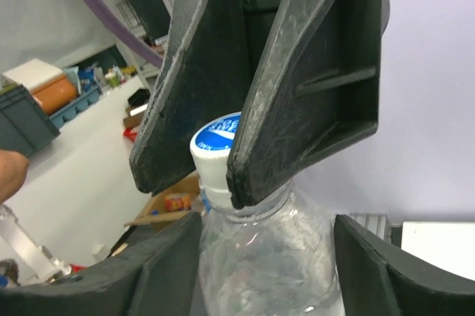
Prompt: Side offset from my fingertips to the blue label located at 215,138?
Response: left by 1.5 cm

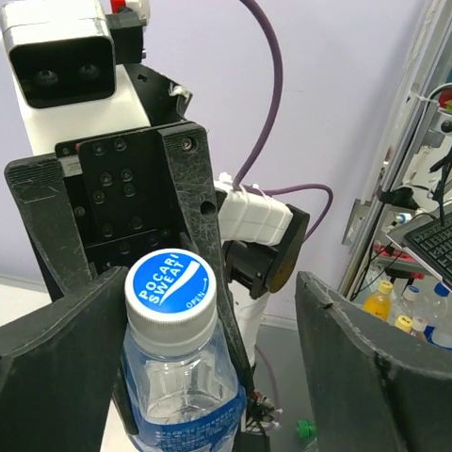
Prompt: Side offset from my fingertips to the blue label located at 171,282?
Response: left by 1.2 cm

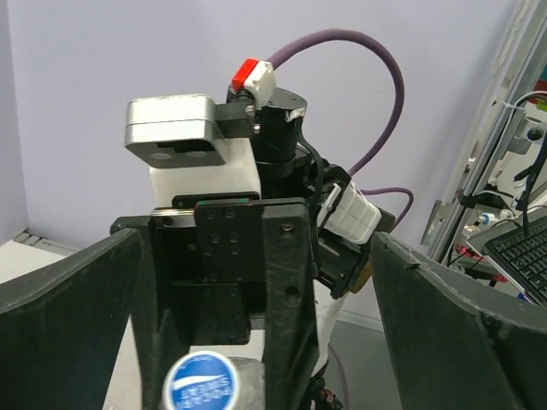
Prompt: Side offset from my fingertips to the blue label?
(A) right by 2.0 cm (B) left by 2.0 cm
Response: B

